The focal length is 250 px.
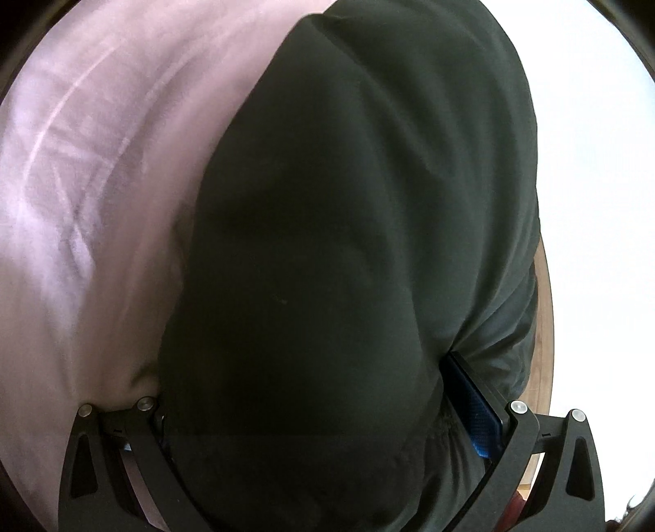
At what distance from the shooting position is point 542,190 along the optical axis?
119.0 centimetres

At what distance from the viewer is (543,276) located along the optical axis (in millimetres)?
1158
